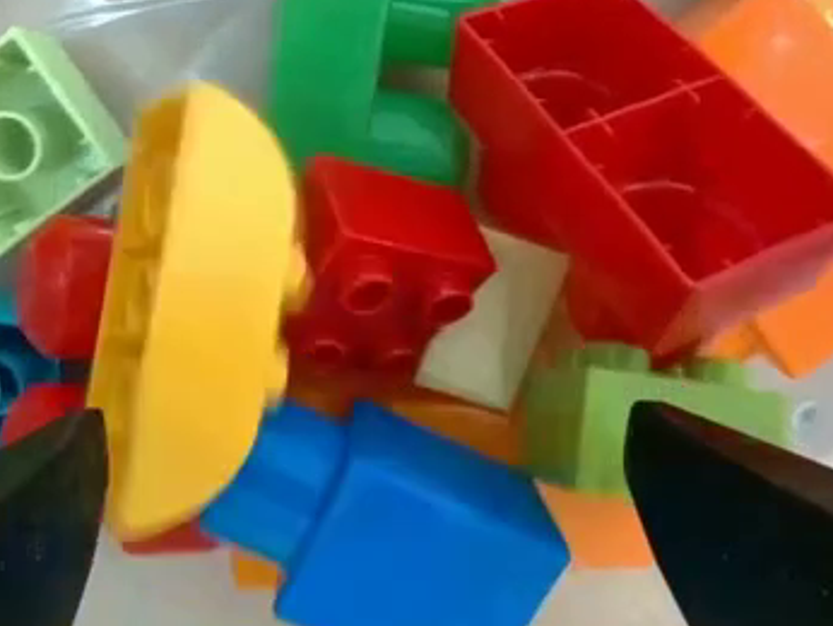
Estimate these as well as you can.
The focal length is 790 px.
If someone looked at this image through the back of the sheet, on which side of the red block at pixel (644, 174) would they see the lime green block at pixel (13, 138), left or right? Answer: right
To put a marker next to the blue square block at pixel (429, 562) on the side nearest the lime green block at pixel (13, 138), should it go on the right or left of the blue square block at pixel (429, 562) in the photo? Answer: left
Which way in the image would the red block at pixel (644, 174) need to slide to cover the blue square block at pixel (429, 562), left or right? Answer: left
